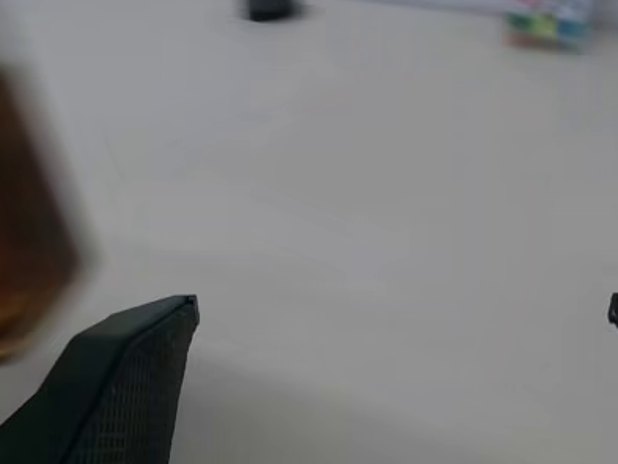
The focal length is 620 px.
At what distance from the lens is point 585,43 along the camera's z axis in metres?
0.574

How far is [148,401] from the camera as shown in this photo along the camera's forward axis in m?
0.079

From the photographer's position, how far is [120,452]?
7.0cm

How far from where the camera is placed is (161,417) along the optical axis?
8.4cm

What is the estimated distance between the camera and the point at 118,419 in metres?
0.070

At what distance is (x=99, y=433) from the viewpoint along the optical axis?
66mm
